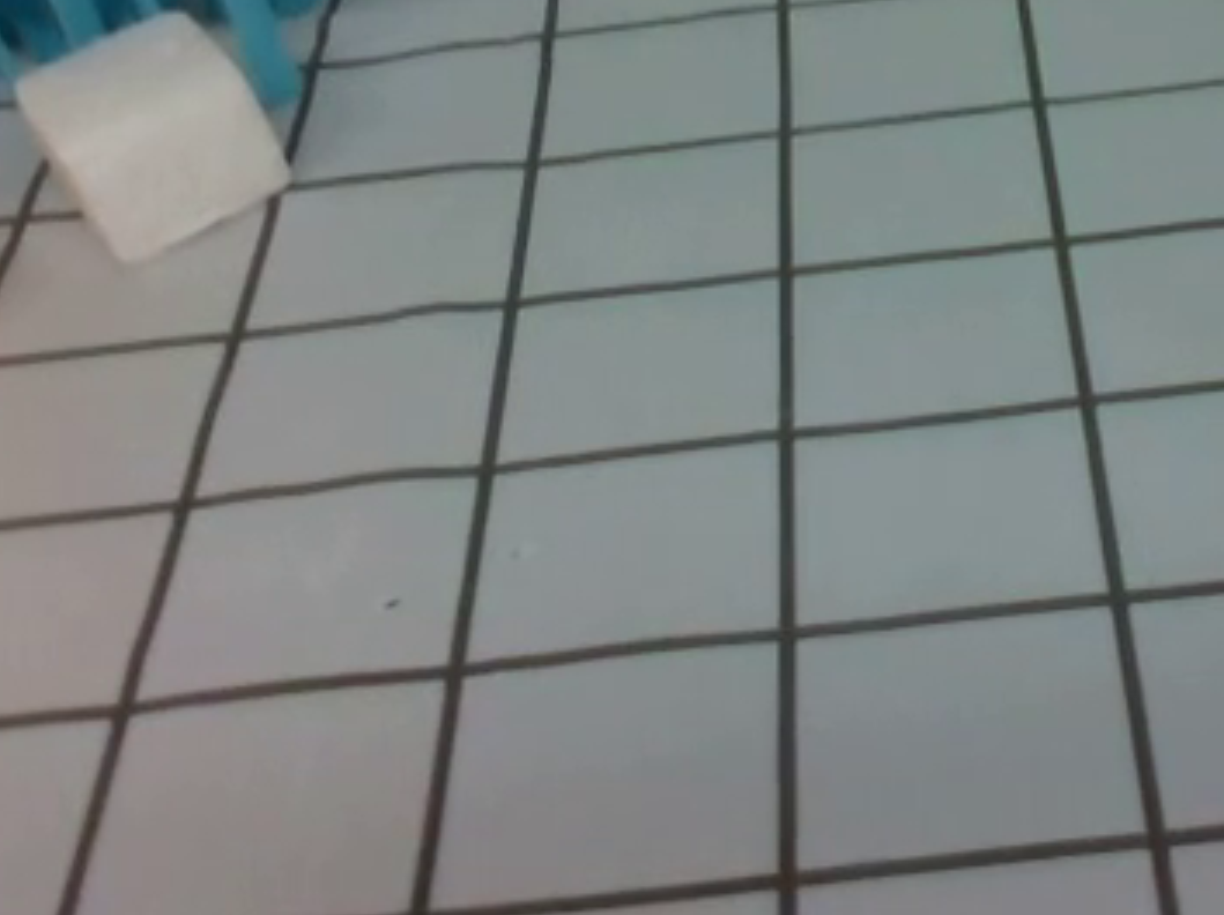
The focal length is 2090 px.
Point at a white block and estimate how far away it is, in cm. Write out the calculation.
Pixel: (150, 123)
Edge pixels: (108, 41), (202, 230)
Size in pixels = sqrt((202 - 108)^2 + (230 - 41)^2) = 211 px
Real size ≈ 3.8 cm
Distance = focal length * real size / size in pixels = 2090 * 3.8 / 211 = 37.6 cm
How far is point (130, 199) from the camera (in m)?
0.378
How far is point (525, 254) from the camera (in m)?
0.380
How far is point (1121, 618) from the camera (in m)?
0.308
